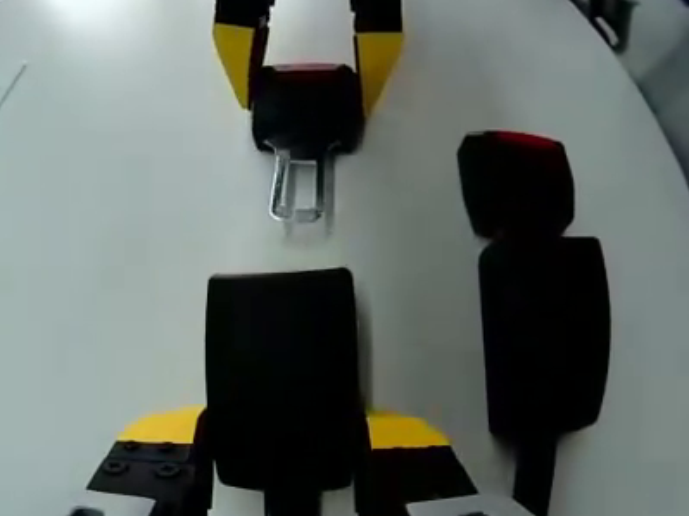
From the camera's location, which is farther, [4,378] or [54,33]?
[54,33]

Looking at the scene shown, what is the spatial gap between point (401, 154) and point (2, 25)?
1.956ft

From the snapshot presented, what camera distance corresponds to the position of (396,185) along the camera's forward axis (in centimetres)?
16.3

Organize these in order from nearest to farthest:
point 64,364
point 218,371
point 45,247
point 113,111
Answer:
point 218,371 < point 64,364 < point 45,247 < point 113,111

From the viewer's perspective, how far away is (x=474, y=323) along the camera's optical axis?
141 mm

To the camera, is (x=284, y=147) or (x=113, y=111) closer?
(x=284, y=147)

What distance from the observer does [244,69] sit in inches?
6.08

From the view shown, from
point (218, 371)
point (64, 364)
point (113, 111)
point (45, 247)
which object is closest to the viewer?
point (218, 371)

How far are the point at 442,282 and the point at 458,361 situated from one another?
33 mm

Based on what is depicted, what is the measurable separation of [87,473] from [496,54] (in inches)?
12.93

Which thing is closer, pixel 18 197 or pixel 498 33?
pixel 18 197

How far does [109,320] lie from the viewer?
13.5cm

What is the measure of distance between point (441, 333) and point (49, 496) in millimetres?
192

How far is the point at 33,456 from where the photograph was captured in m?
0.11

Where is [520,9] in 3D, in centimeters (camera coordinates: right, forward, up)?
(16.3, 23.6, 20.5)

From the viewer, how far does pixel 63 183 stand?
0.16 m

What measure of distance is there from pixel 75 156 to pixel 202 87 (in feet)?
0.29

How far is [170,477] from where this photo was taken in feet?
0.21

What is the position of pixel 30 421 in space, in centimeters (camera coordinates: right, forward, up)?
(-14.3, 11.3, -8.3)

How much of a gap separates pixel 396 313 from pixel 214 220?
0.09 m

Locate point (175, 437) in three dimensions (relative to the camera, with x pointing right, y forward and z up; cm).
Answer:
(-4.2, 8.1, -4.8)

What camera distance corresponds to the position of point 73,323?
5.23 inches

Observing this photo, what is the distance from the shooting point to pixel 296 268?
0.483ft
